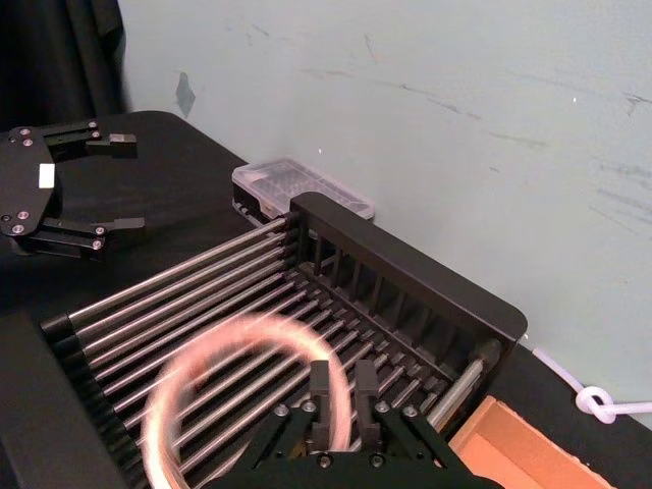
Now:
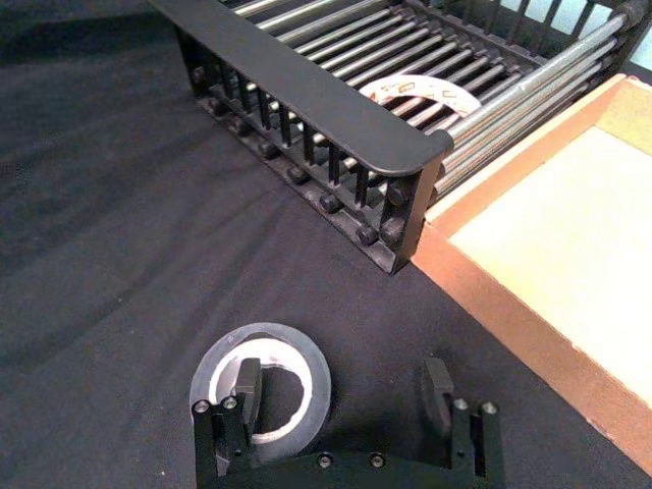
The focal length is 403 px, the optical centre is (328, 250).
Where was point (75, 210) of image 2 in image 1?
out of view
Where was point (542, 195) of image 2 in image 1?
out of view
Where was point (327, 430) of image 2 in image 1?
out of view
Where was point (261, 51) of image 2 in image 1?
[69, 469]
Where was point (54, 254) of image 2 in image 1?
out of view
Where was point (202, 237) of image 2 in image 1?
out of view
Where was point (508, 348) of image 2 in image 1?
out of view
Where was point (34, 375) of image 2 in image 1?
out of view
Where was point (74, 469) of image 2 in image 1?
out of view
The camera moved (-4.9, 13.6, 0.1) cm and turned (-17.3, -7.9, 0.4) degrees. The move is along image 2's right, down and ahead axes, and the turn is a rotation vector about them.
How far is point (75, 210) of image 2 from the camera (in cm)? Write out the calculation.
Match in image 1: out of view, so can't triangulate
Depth by eye ≈ 25.6 cm
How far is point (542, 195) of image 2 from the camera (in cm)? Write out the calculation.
Match in image 1: out of view, so can't triangulate
Depth by eye ≈ 25.6 cm
